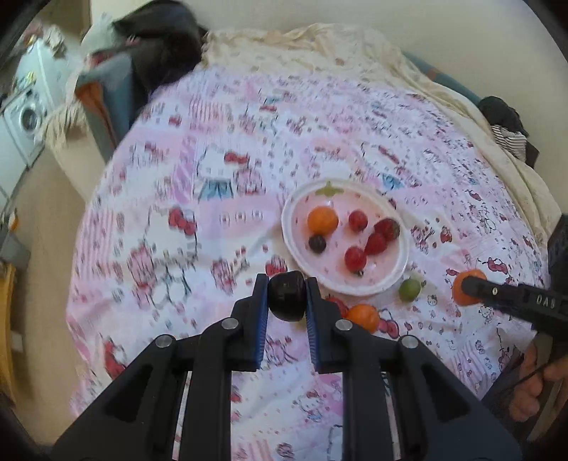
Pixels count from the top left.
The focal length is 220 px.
**Question:** Estimate the true distance between the surface at (x=171, y=151) and the dark round fruit located at (x=287, y=300). In millimetres, please. Digits only. Don't guess: give 'unknown' if it isn't shown.
**Answer:** 332

**Question:** Where in the image can you see the green fruit? Don't guess: give 'unknown' if it isn't shown.
**Answer:** (x=409, y=289)

**Question:** Which sits closer to the camera, the surface at (x=298, y=301) or the bed located at (x=170, y=248), in this frame? Don't guess: give 'unknown' if it isn't shown.
**Answer:** surface at (x=298, y=301)

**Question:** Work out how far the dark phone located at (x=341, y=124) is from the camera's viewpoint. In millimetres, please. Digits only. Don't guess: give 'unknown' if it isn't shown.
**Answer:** unknown

**Question:** Based on this photo, what's the distance between the surface at (x=414, y=294) and the surface at (x=208, y=118)? In millimetres, please. Digits only.
**Answer:** 488

**Question:** Give the pixel coordinates of a white plate. Don't guess: give 'unknown' if it isn't shown.
**Answer:** (x=401, y=264)

